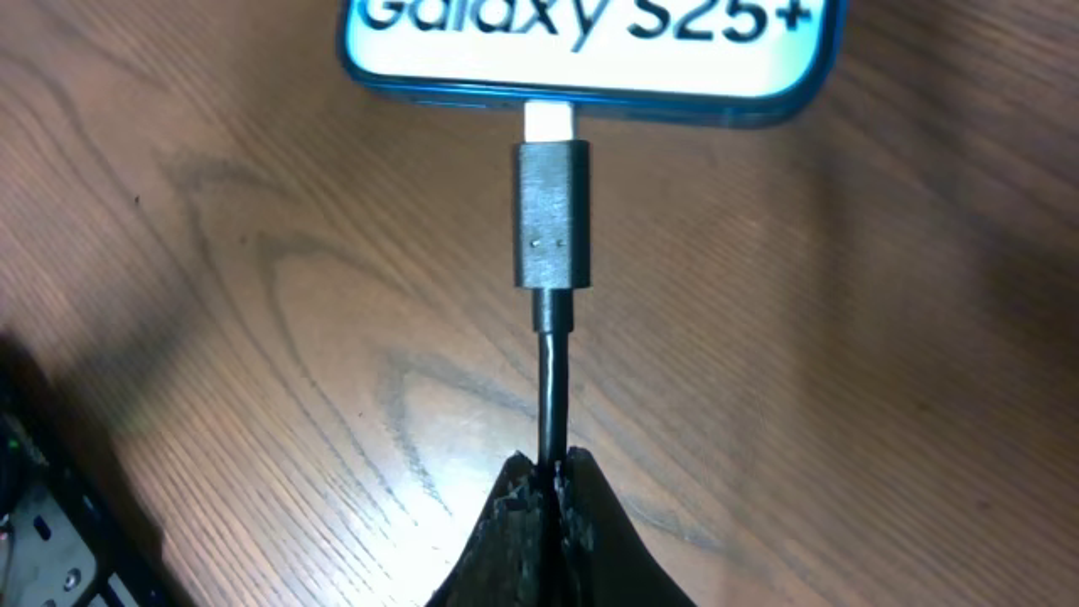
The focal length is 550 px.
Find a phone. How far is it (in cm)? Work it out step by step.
Position in the image: (713, 61)
Edges: (344, 63), (832, 63)
Apparent size = 832 - 344 = 488 px
Real size ~ 6.6 cm
Distance from the camera = focal length * real size / apparent size = 550 * 6.6 / 488 = 7.4 cm
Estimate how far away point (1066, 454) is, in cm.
20.7
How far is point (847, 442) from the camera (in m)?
0.226
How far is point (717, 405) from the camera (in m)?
0.241
